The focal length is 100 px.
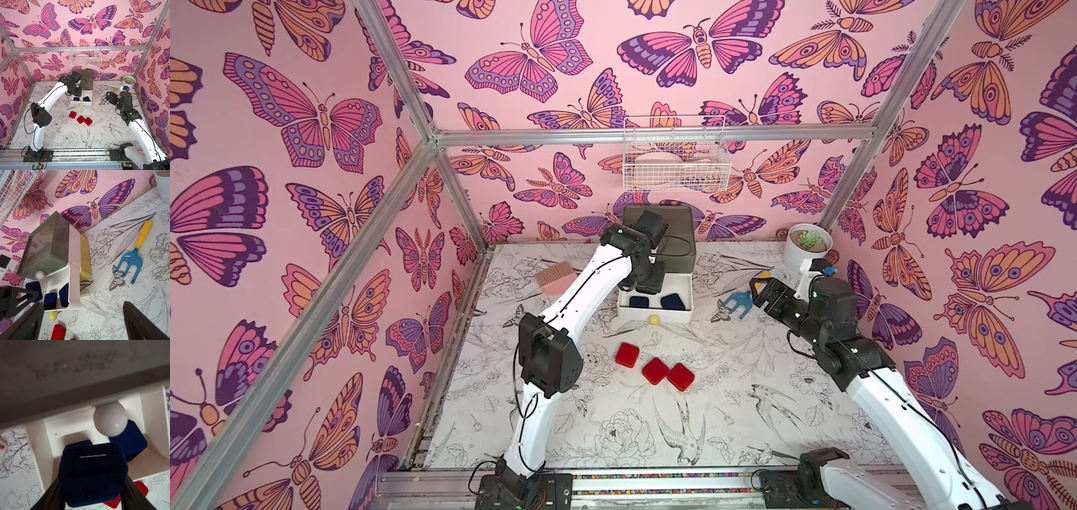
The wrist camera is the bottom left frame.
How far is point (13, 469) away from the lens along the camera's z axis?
0.28 m

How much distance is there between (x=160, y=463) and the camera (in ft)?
0.47

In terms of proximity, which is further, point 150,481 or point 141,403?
point 150,481

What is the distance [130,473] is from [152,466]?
36 mm

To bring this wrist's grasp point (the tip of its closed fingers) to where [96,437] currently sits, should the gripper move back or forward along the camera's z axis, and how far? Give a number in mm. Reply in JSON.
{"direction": "forward", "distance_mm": 85}

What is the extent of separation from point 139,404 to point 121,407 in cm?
12.6

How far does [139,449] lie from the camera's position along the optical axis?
15.7 cm

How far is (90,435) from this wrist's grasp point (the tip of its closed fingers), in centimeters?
8.9

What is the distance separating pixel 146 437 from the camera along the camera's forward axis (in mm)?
176

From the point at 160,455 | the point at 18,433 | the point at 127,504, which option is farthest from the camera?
the point at 18,433

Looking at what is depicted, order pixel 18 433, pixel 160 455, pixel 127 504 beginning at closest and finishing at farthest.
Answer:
pixel 127 504
pixel 160 455
pixel 18 433

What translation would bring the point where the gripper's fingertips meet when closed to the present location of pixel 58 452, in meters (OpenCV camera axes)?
(-0.057, -0.002, 0.088)

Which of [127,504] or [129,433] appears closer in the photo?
[127,504]

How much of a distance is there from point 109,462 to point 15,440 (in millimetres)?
278

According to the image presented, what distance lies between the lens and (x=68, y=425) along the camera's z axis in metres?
0.18

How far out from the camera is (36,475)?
27.6cm

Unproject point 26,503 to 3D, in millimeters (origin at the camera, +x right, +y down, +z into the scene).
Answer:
(-159, 204, 285)

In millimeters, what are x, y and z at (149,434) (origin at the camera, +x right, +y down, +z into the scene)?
(122, 18, 168)

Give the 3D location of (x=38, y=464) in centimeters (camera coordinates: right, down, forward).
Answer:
(-6.3, 5.0, 13.8)

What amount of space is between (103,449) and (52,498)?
4.7cm

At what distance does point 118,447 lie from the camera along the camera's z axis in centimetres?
7.8

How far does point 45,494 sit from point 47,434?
0.12m

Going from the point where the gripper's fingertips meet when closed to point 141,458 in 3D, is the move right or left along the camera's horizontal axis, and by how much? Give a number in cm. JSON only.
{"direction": "right", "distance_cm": 9.2}

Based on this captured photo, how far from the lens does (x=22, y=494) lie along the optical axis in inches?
11.11

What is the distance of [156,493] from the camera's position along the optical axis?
0.904ft

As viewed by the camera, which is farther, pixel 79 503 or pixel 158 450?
pixel 158 450

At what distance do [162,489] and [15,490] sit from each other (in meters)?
0.43
